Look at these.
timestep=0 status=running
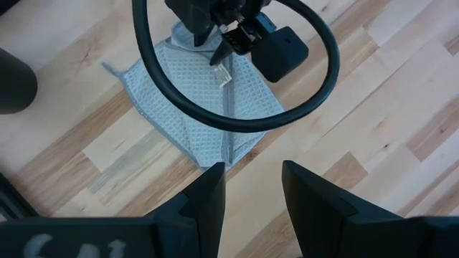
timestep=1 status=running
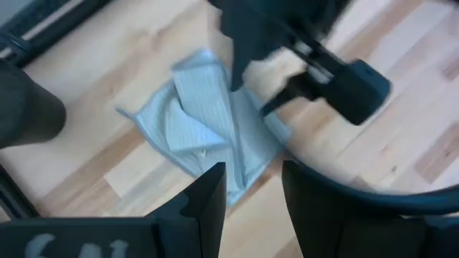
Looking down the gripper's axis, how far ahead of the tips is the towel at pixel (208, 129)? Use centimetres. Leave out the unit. 25.1
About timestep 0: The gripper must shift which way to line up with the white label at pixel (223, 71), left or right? left
